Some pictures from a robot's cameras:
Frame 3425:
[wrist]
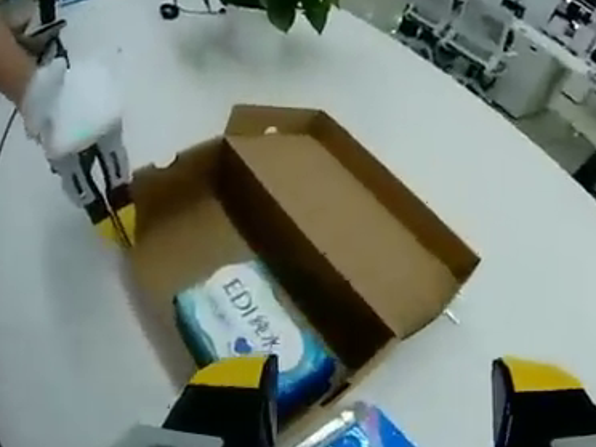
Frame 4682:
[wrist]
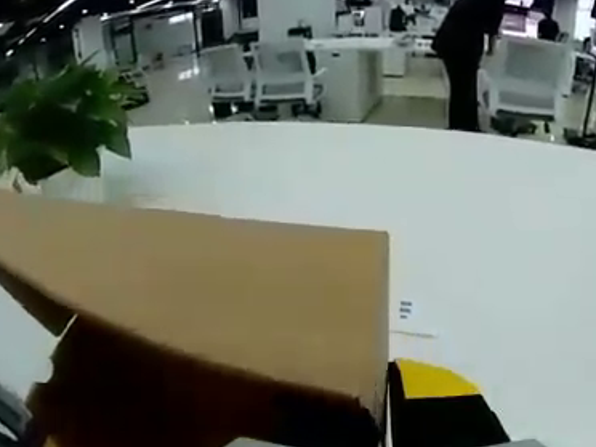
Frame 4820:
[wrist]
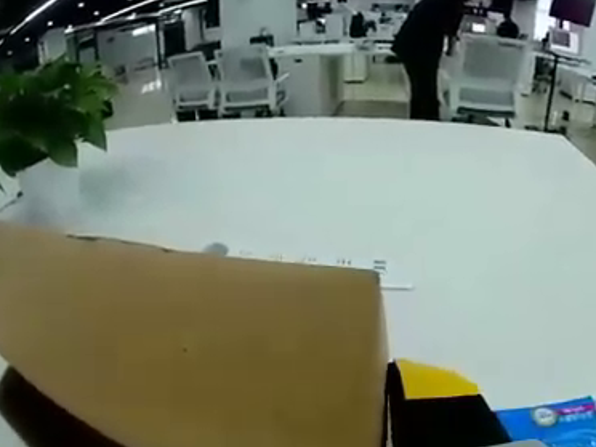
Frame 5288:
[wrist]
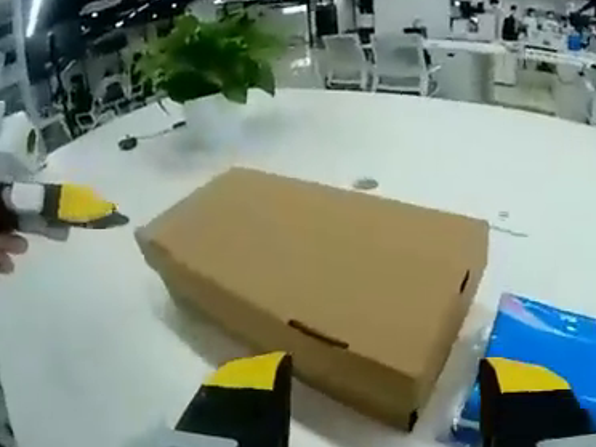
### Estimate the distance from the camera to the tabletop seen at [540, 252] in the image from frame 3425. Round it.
19 inches

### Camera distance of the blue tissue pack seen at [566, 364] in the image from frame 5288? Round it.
6 inches

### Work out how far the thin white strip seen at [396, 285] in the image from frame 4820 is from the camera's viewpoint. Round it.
14 inches

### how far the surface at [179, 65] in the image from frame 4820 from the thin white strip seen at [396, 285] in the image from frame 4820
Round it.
122 inches

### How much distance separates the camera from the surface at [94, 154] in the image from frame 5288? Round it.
40 inches

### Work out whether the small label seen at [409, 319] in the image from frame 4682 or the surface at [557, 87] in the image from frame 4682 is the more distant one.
the surface at [557, 87] in the image from frame 4682

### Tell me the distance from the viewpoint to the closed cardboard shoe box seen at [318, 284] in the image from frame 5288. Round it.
9 inches

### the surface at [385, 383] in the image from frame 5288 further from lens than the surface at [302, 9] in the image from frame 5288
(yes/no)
no

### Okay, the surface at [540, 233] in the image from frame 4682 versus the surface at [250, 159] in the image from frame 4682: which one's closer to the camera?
the surface at [540, 233] in the image from frame 4682

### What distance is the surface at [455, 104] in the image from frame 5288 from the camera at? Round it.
33 inches

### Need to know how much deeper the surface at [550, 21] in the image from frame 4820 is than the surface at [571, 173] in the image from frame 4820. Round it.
62 inches

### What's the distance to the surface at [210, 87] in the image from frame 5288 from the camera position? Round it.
27 inches

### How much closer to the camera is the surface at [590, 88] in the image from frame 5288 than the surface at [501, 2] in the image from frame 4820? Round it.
30 inches

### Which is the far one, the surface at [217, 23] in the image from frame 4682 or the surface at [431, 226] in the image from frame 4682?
the surface at [217, 23] in the image from frame 4682

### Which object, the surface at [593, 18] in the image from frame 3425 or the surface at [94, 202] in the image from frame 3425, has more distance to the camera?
the surface at [593, 18] in the image from frame 3425

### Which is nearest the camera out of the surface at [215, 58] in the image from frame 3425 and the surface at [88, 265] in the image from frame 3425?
the surface at [88, 265] in the image from frame 3425

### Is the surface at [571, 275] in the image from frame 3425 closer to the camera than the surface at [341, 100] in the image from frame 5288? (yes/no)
yes

